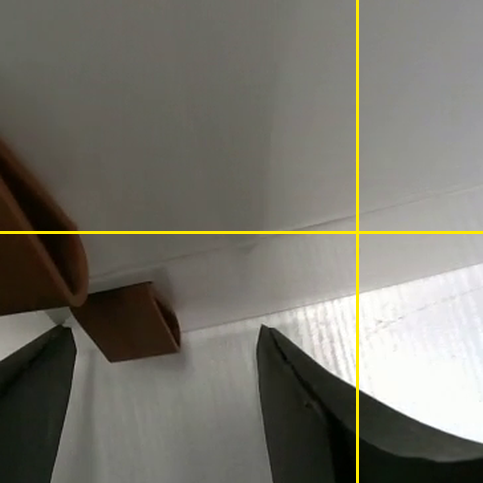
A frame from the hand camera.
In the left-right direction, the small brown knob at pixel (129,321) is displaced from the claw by 8 millimeters to the left.
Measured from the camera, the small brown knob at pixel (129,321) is 134 millimeters away.
